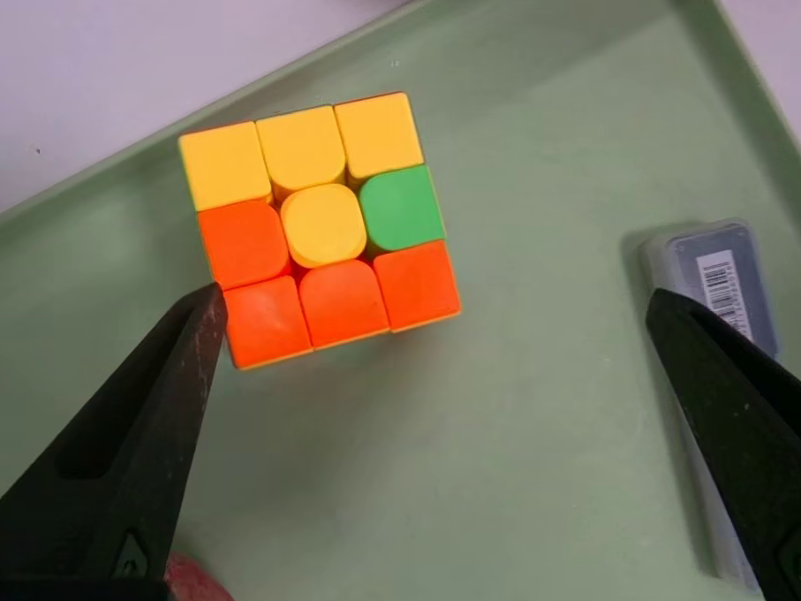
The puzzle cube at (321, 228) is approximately 5.6 centimeters in width.
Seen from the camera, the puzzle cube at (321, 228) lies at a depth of 13.3 centimeters.
